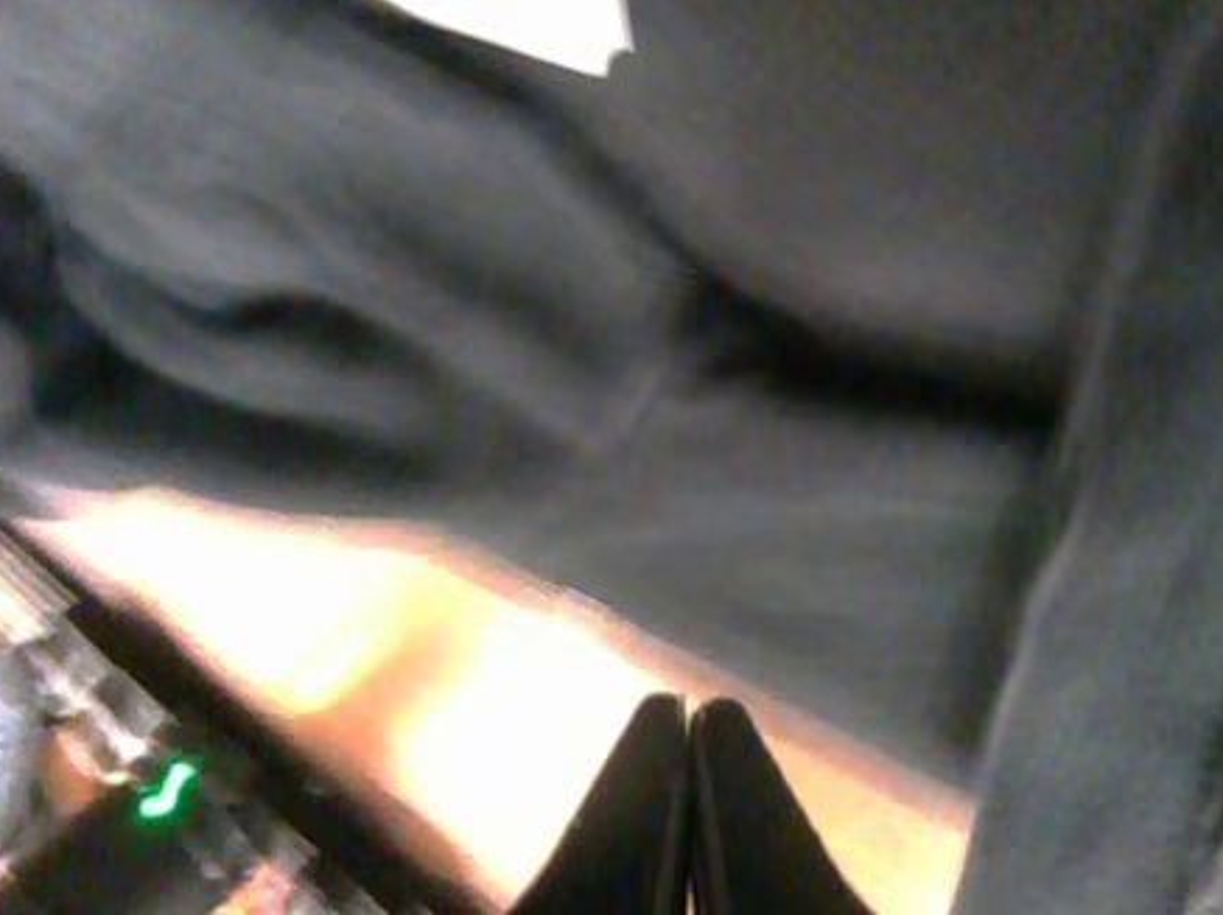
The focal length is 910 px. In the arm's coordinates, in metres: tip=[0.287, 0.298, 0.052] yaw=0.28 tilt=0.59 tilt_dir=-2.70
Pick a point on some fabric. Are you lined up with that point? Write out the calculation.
Fabric: at (899, 437)
Going straight down, the gripper lands at: (857, 536)
Gap right in the image ≈ 0.002 m
Gap up in the image ≈ 0.016 m
Image right, in the arm's axes = (cos(yaw), sin(yaw)) = (cos(0.28), sin(0.28)) = (0.961, 0.276)
Image up, in the arm's axes = (-sin(yaw), cos(yaw)) = (-0.276, 0.961)
Move = gap right × image right + gap up × image up = 0.002 × (0.961, 0.276) + 0.016 × (-0.276, 0.961) = (-0.002, 0.016) m
New position = tip + move = (0.287, 0.298) + (-0.002, 0.016) = (0.285, 0.314) m
Length of the move = √((-0.002)² + 0.016²) = 0.016 m
Lined up (within 0.02 m)? 0.016 < 0.02, so yes
